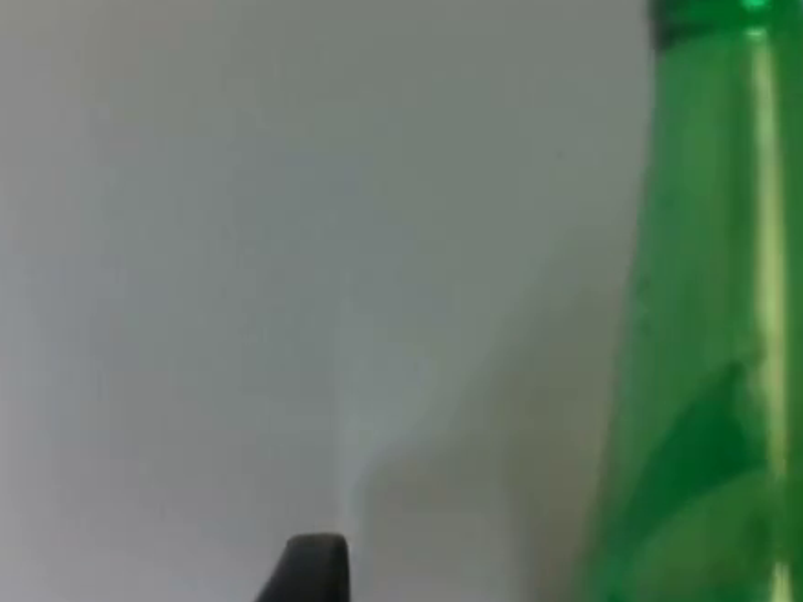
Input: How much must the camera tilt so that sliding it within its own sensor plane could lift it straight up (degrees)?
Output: 79
